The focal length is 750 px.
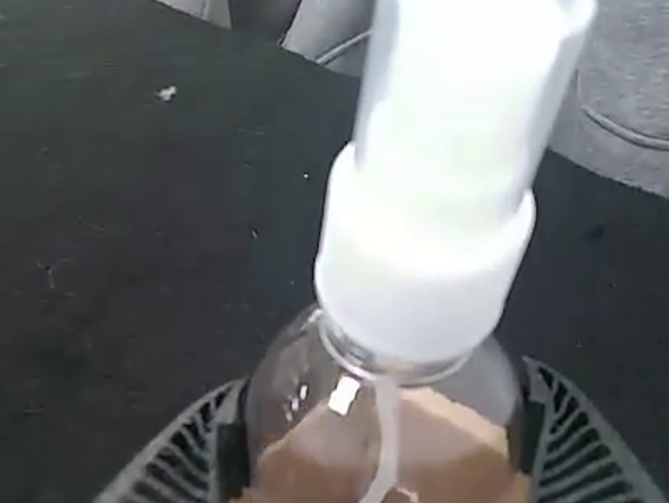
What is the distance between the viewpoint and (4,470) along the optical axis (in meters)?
0.211

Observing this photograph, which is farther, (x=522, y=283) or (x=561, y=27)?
(x=522, y=283)

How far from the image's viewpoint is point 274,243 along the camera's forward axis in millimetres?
278

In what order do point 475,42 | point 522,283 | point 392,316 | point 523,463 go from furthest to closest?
point 522,283, point 523,463, point 392,316, point 475,42

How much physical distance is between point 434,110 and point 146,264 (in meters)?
0.212

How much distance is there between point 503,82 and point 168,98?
0.297 metres

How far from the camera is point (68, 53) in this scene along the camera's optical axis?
1.221 ft

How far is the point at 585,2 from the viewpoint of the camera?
71 mm

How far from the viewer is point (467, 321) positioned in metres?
0.092

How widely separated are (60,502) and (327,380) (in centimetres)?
13.1

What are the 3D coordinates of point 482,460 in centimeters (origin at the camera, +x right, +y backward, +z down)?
(2.2, -10.9, 3.1)

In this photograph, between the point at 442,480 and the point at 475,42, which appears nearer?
the point at 475,42

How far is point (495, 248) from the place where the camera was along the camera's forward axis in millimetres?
85

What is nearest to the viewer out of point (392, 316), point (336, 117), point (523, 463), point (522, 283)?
point (392, 316)

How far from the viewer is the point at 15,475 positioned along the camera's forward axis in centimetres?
21.0

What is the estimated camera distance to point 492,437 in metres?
0.108

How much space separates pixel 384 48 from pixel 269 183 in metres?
0.233

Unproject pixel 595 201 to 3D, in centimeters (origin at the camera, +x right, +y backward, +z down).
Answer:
(10.5, -29.7, -2.0)

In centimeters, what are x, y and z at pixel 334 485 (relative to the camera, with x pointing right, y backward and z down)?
(0.0, -10.8, 3.4)

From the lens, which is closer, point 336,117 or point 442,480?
point 442,480

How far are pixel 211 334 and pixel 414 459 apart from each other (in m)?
0.150

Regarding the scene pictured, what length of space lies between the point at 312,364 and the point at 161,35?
0.317m

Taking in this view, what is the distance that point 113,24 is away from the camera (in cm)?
39.4
